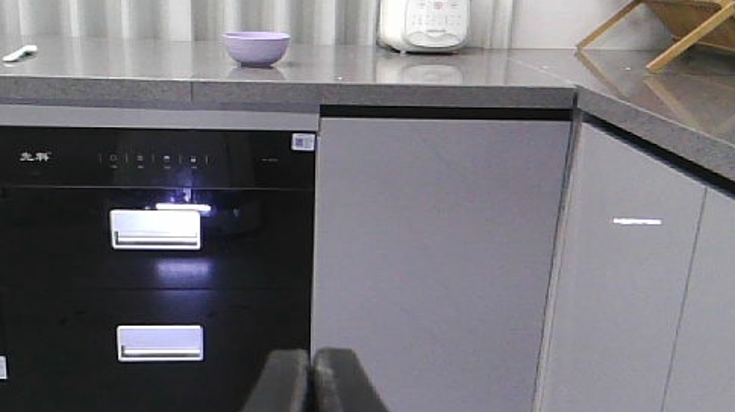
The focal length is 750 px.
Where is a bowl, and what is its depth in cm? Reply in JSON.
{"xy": [249, 47], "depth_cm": 143.8}
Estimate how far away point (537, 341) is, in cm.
153.1
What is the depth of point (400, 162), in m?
1.388
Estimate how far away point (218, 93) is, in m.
1.317
